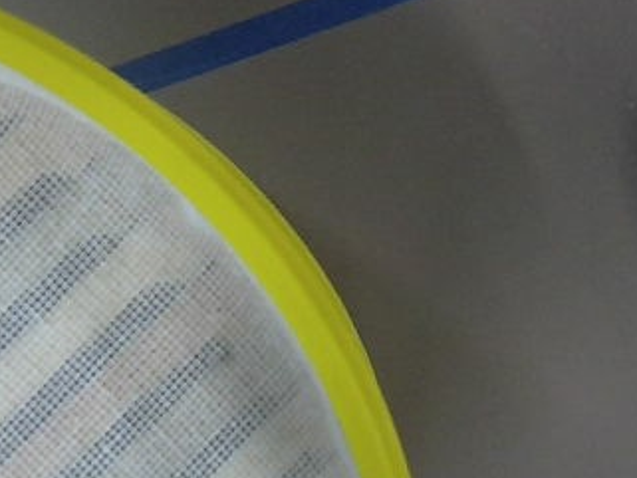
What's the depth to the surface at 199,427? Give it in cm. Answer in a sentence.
Along the camera's viewing axis, the surface at 199,427 is 16.0 cm out.
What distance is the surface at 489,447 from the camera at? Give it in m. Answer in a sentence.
The range from the camera to the surface at 489,447 is 0.250 m.
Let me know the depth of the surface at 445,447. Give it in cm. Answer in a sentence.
Measured from the camera, the surface at 445,447 is 25.1 cm away.
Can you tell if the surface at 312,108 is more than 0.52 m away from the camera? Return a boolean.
false
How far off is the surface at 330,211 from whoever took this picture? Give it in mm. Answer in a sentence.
In this image, the depth of the surface at 330,211 is roughly 253 mm.
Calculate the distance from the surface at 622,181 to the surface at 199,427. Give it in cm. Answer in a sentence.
The surface at 622,181 and the surface at 199,427 sit about 14.8 cm from each other.
